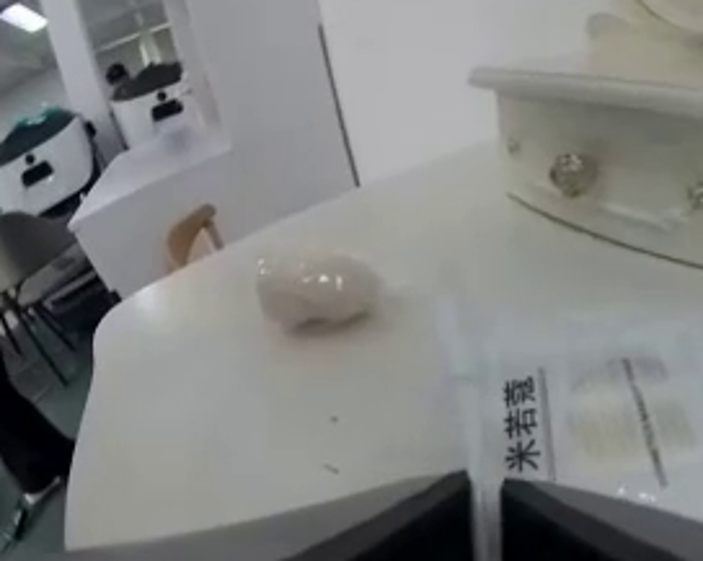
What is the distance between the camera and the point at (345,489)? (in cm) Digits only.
12.5

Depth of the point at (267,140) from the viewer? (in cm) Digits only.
85.6

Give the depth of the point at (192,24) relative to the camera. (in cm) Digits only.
70.8

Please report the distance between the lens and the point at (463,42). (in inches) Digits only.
16.3

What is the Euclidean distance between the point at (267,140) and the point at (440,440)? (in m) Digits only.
0.838

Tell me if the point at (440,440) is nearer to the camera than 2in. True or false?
False

